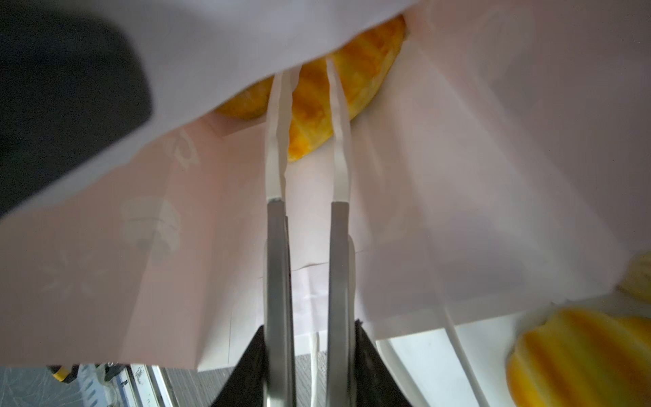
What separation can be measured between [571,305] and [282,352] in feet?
0.648

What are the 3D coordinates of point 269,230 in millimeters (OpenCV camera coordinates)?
(-17, 10, 91)

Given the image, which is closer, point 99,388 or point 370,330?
point 370,330

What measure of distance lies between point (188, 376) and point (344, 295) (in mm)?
264

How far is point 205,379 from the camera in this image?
24.1cm

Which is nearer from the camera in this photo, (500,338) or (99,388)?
(500,338)

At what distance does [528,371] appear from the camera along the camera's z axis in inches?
5.38

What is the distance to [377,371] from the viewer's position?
6.8cm

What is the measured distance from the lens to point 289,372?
76 millimetres

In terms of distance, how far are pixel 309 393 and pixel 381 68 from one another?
25.9 cm

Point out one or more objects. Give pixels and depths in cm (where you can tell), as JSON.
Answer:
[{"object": "golden braided loaf", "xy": [309, 116]}, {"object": "yellow croissant", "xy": [577, 355], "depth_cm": 12.4}]

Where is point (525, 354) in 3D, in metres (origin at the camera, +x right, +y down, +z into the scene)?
(0.134, 0.087, 0.142)

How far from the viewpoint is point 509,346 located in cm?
15.9

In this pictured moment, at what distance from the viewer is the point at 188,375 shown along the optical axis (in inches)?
9.81

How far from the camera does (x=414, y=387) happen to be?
0.174 m

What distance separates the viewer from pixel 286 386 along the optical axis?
7.4cm

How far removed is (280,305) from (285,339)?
0.010 meters

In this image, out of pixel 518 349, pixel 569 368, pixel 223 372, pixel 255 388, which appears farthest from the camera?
pixel 223 372
